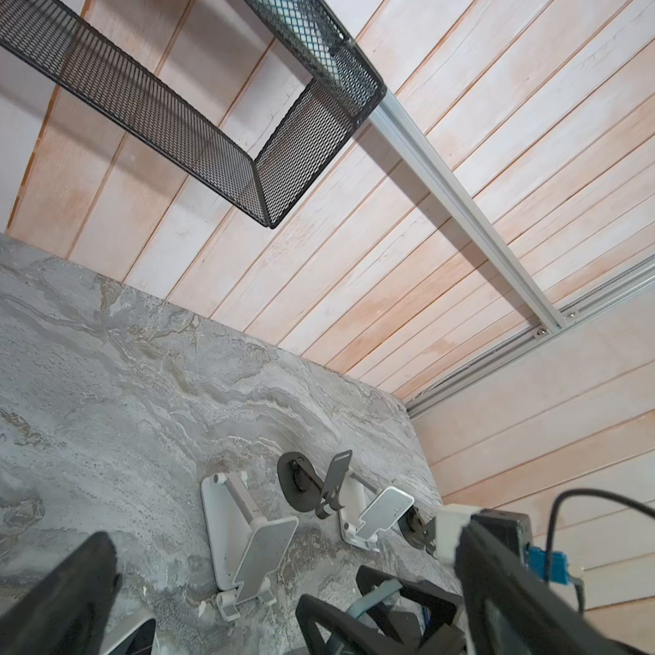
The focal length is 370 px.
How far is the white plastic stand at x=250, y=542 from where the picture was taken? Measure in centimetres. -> 35.8 centimetres
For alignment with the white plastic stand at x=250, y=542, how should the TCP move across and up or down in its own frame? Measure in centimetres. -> Left by 3.1 centimetres / down by 23.9 centimetres
